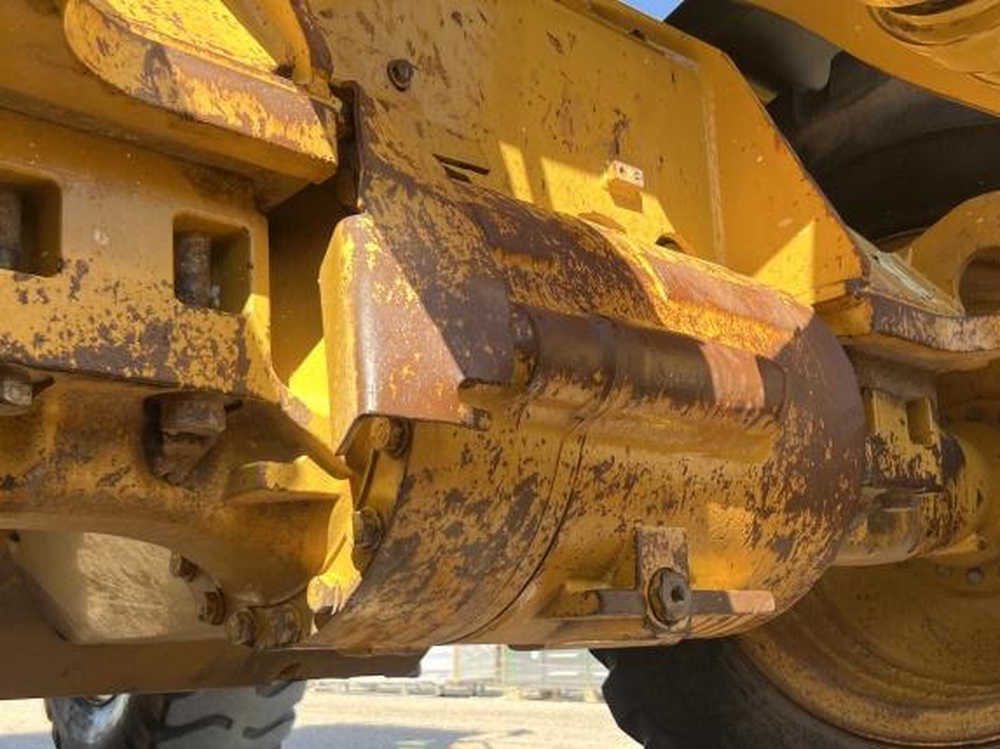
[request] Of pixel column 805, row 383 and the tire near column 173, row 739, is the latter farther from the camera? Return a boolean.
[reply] True
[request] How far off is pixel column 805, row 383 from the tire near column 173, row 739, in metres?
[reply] That's roughly 2.63m.
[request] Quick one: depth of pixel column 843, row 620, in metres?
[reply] Depth: 2.59m.
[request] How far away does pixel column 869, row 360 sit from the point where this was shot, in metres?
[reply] Maybe 2.05m.
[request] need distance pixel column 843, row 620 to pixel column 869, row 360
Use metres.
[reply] They're about 0.66m apart.
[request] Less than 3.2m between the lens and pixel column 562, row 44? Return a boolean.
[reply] True
